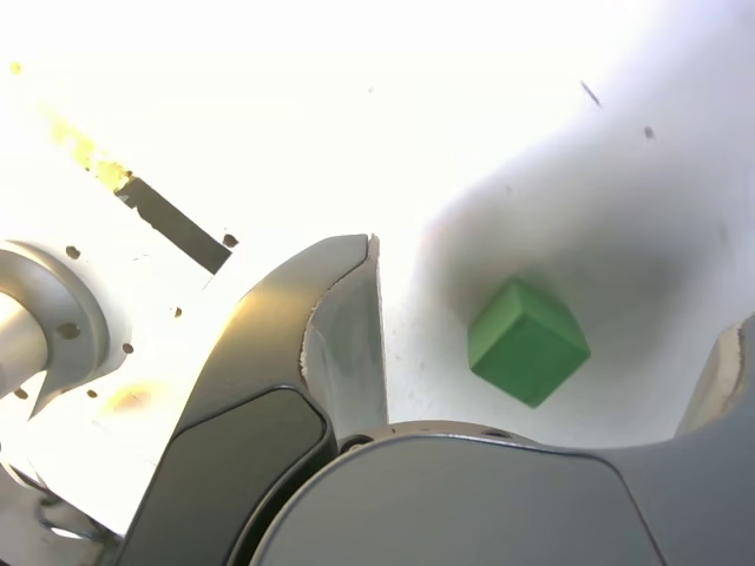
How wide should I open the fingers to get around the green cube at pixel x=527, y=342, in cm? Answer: 5.2
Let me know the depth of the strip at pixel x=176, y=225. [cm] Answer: 25.6
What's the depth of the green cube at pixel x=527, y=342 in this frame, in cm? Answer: 20.7
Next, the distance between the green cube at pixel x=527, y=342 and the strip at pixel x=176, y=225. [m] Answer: 0.195
